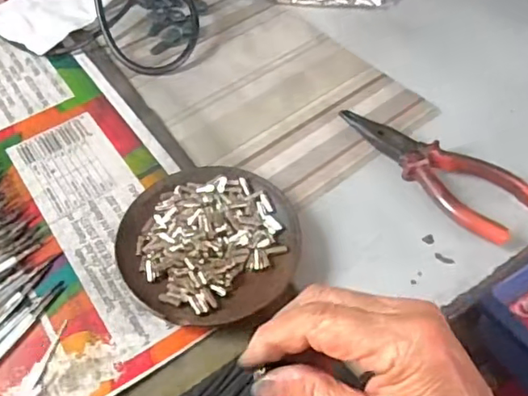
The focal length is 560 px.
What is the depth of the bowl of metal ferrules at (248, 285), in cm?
36.5
